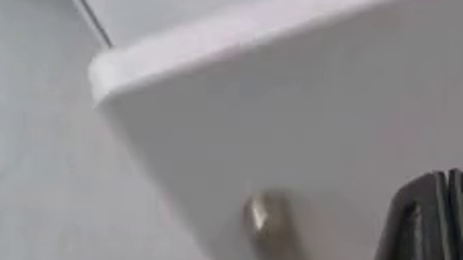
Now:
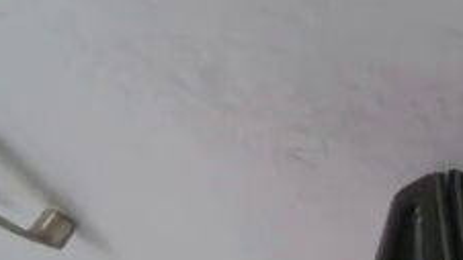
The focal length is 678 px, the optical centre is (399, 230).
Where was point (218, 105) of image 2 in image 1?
out of view
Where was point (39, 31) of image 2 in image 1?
out of view
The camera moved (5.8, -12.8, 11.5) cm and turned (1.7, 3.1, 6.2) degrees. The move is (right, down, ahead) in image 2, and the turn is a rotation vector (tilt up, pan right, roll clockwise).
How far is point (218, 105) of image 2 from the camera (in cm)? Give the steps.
Same point in image 1: out of view, so can't triangulate
Depth by eye ≈ 15.8 cm
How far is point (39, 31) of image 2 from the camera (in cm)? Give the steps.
Same point in image 1: out of view, so can't triangulate
Depth by eye ≈ 16.2 cm
